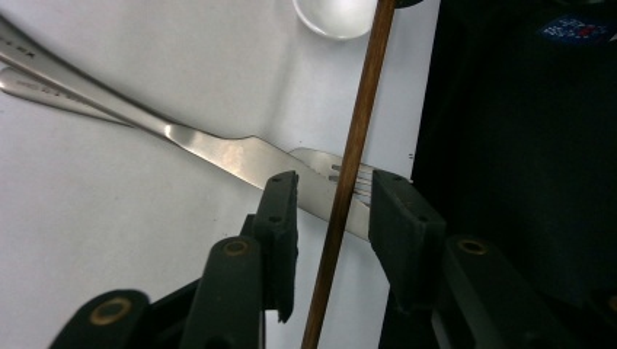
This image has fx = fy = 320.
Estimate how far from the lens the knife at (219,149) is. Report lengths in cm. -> About 14.2 centimeters from the camera.
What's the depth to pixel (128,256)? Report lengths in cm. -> Its depth is about 14.9 centimeters.
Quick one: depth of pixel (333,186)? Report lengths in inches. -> About 5.7 inches.
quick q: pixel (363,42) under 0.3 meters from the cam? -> Yes.
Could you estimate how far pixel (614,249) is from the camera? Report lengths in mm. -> It's about 178 millimeters away.
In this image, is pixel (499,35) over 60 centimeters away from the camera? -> No.
